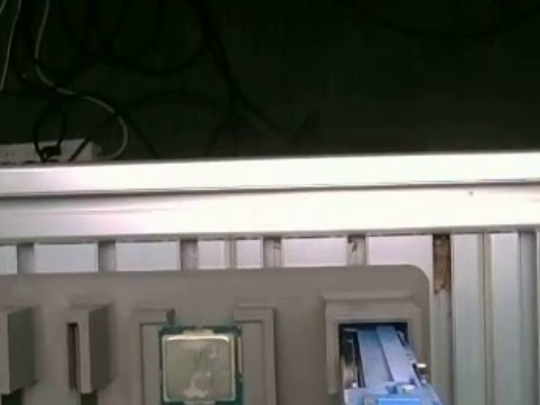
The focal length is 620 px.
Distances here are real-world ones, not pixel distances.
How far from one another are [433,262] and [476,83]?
892mm

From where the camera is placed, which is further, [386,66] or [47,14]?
[47,14]

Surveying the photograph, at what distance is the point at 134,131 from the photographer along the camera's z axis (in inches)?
45.95

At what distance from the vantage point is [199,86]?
3.775 feet

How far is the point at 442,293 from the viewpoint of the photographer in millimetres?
287

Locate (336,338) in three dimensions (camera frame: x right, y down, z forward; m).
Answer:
(0.027, 0.055, 0.246)

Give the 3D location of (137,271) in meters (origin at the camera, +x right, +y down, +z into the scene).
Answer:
(-0.061, 0.032, 0.293)

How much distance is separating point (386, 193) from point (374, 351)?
0.102m

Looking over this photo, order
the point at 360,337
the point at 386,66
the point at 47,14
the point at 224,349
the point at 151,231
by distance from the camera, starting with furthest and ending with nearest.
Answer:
1. the point at 47,14
2. the point at 386,66
3. the point at 151,231
4. the point at 224,349
5. the point at 360,337

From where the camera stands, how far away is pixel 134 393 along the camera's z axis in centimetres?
28.0

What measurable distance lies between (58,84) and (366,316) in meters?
1.068

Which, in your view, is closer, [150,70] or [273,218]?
[273,218]

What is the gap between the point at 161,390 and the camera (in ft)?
0.916

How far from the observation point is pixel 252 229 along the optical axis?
0.964ft

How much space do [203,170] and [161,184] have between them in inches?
0.83

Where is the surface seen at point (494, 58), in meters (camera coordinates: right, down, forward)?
(0.406, -0.261, 1.087)

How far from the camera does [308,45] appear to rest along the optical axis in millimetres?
1125

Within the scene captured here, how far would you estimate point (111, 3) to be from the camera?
117.5cm

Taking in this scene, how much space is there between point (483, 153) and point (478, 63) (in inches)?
34.81

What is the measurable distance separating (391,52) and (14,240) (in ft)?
3.009

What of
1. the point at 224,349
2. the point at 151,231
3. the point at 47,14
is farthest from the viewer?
the point at 47,14

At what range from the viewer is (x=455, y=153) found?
0.938ft

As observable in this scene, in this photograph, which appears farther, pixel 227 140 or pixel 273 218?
pixel 227 140
